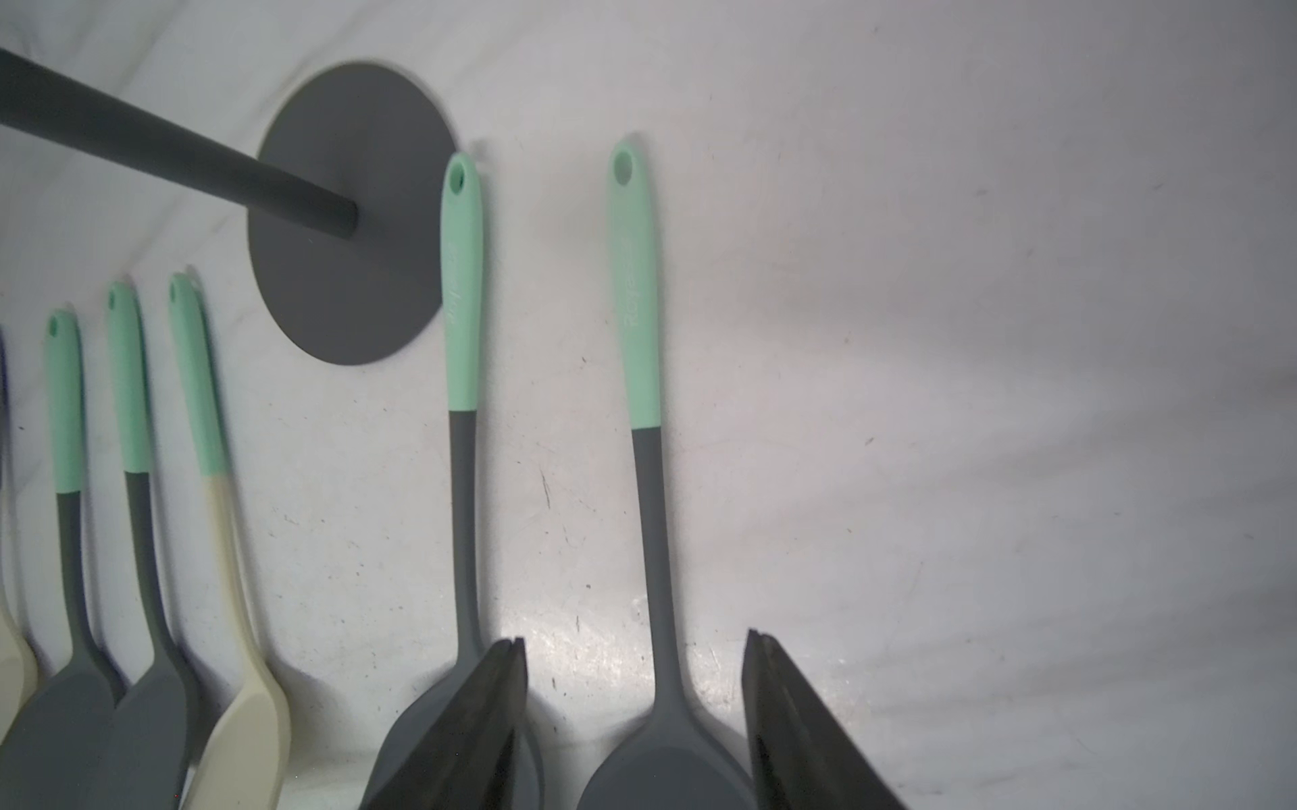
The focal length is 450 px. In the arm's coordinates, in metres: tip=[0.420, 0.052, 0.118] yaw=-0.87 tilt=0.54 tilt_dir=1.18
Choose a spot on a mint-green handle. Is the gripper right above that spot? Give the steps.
Mint-green handle: pixel (632, 234)
Spot straight below the gripper: (696, 536)
Offset right in the image ≈ -0.025 m
Offset up in the image ≈ 0.116 m
Image right, in the arm's axes = (cos(yaw), sin(yaw)) = (cos(-0.87), sin(-0.87)) = (0.645, -0.764)
Image up, in the arm's axes = (-sin(yaw), cos(yaw)) = (0.764, 0.645)
Move = offset right × image right + offset up × image up = -0.025 × (0.645, -0.764) + 0.116 × (0.764, 0.645) = (0.072, 0.094) m
Goal = tip + move = (0.420, 0.052) + (0.072, 0.094) = (0.492, 0.146) m
Length of the move = √(0.072² + 0.094²) = 0.118 m
Lined up (within 0.02 m)? 0.118 ≥ 0.02, so no
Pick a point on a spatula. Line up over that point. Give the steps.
Spatula: pixel (245, 757)
Spot straight below the gripper: (696, 536)
Offset right in the image ≈ -0.249 m
Offset up in the image ≈ -0.132 m
Image right, in the arm's axes = (cos(yaw), sin(yaw)) = (cos(-0.87), sin(-0.87)) = (0.645, -0.764)
Image up, in the arm's axes = (-sin(yaw), cos(yaw)) = (0.764, 0.645)
Move = offset right × image right + offset up × image up = -0.249 × (0.645, -0.764) + (-0.132) × (0.764, 0.645) = (-0.261, 0.105) m
Goal = tip + move = (0.420, 0.052) + (-0.261, 0.105) = (0.159, 0.157) m
Length of the move = √((-0.261)² + 0.105²) = 0.281 m
Lined up to begin with (within 0.02 m)? 0.281 ≥ 0.02, so no
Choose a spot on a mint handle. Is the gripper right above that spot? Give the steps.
Mint handle: pixel (186, 308)
Spot straight below the gripper: (696, 536)
Offset right in the image ≈ -0.298 m
Offset up in the image ≈ 0.104 m
Image right, in the arm's axes = (cos(yaw), sin(yaw)) = (cos(-0.87), sin(-0.87)) = (0.645, -0.764)
Image up, in the arm's axes = (-sin(yaw), cos(yaw)) = (0.764, 0.645)
Move = offset right × image right + offset up × image up = -0.298 × (0.645, -0.764) + 0.104 × (0.764, 0.645) = (-0.113, 0.295) m
Goal = tip + move = (0.420, 0.052) + (-0.113, 0.295) = (0.307, 0.347) m
Length of the move = √((-0.113)² + 0.295²) = 0.316 m
Lined up (within 0.02 m)? 0.316 ≥ 0.02, so no
